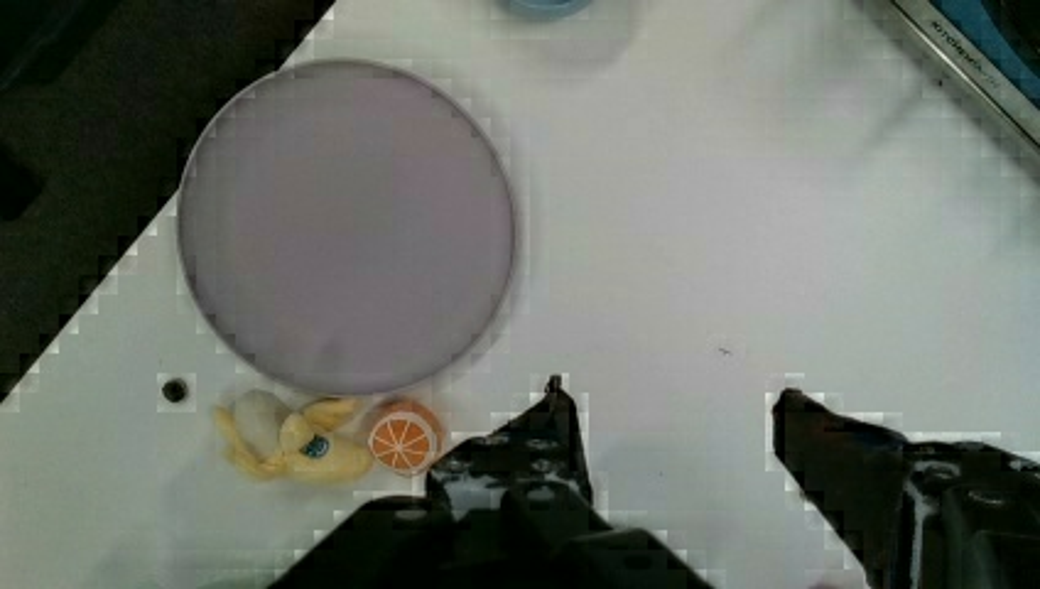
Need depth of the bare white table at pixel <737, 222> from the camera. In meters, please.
0.565 m
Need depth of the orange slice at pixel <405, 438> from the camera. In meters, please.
0.535 m
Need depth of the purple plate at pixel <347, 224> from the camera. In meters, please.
0.530 m
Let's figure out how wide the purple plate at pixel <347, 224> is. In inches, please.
9.0 in
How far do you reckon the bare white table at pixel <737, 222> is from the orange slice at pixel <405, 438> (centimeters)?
28.9 cm
